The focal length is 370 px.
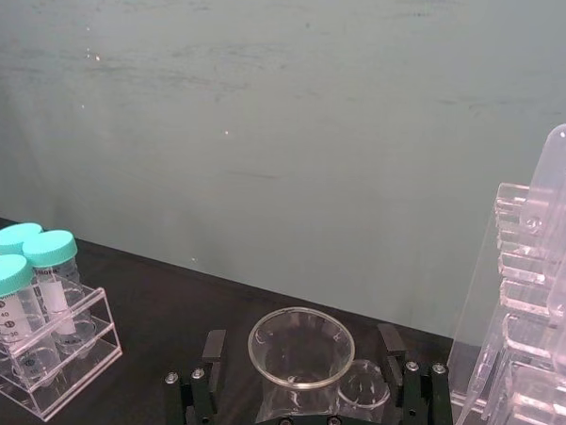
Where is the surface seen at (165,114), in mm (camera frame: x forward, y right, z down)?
(814, -258, -215)

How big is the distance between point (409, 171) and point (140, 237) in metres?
0.745

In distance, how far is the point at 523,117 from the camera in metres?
0.540

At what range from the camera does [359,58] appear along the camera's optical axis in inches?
23.64

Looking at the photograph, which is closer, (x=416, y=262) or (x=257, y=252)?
(x=416, y=262)

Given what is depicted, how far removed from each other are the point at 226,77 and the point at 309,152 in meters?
0.216

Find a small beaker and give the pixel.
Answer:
(363,384)

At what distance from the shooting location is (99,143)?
930 mm

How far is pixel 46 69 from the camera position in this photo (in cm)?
88.7

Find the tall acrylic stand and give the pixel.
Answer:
(538, 295)

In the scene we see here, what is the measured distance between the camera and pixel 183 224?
3.114 ft

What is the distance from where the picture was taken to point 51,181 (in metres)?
1.085

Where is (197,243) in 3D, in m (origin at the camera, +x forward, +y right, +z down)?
(0.961, -0.221, 0.080)

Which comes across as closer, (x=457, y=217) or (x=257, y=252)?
(x=457, y=217)

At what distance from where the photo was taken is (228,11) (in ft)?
2.157

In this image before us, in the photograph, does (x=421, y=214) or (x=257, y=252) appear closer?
(x=421, y=214)

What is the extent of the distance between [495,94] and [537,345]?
20.90 inches

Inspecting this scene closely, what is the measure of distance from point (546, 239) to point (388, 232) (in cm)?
57.9

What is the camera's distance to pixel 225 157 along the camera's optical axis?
31.59 inches
